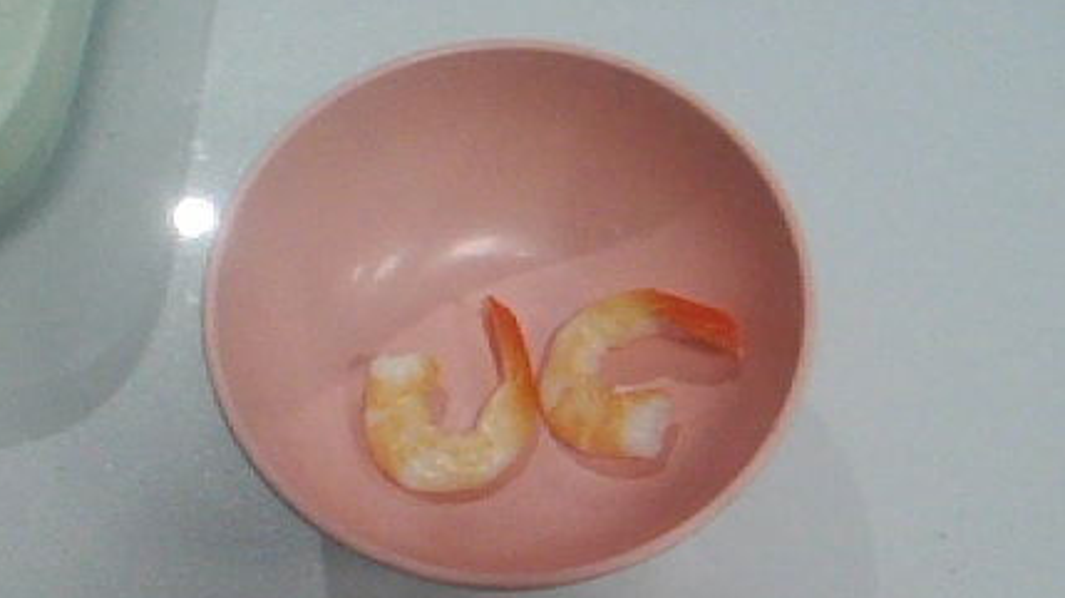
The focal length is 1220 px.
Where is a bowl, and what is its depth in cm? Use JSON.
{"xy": [544, 177], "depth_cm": 32.5}
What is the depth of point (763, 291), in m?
0.292
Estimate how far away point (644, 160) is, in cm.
31.1
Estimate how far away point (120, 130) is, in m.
0.365
